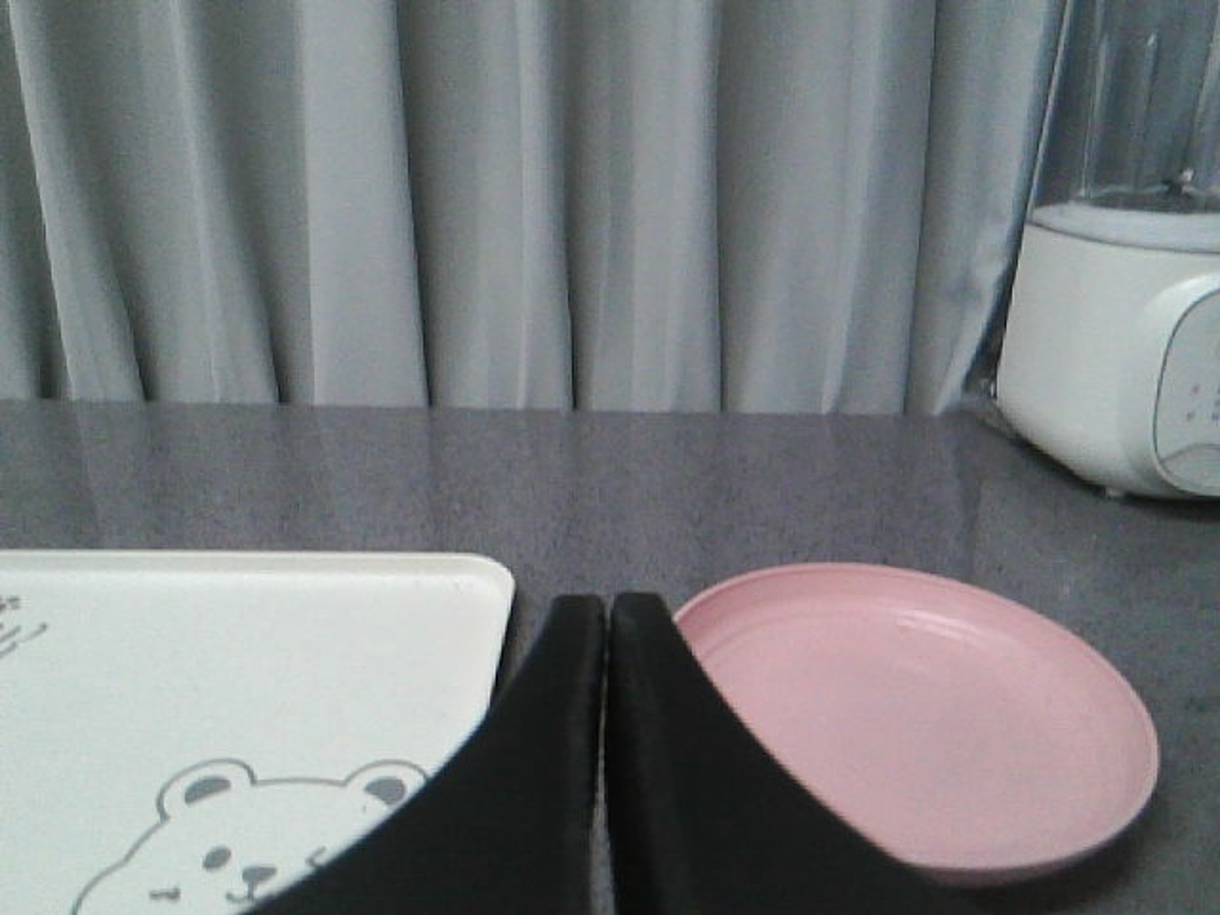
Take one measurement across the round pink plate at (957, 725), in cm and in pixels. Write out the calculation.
Physical size ≈ 19.6 cm
Edge pixels: (760, 572), (1106, 841)
Apparent size = √((1106 − 760)² + (841 − 572)²) = 438 px
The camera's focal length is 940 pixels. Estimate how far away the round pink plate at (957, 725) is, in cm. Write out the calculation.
Depth = focal length × physical size ÷ apparent size = 940 × 19.6 ÷ 438 = 42.1 cm
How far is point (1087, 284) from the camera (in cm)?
61.4
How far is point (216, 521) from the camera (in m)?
0.603
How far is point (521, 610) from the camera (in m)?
0.500
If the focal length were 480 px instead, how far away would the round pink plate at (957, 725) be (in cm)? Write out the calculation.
Depth = focal length × physical size ÷ apparent size = 480 × 19.6 ÷ 438 = 21.5 cm
